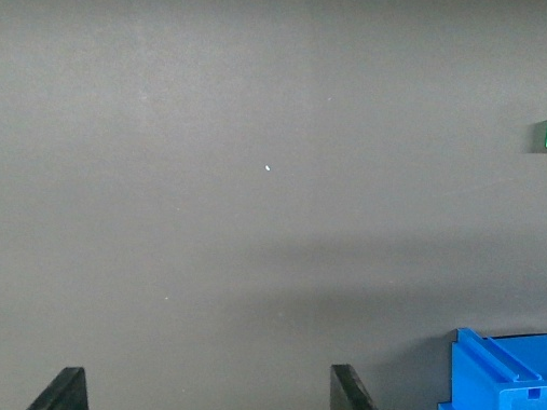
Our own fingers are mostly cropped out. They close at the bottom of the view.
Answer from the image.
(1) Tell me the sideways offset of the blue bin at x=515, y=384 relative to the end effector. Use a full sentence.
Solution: Lining my fingers up with the blue bin takes a sideways move of 30.2 cm right.
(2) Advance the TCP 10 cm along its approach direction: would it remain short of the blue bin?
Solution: Yes.
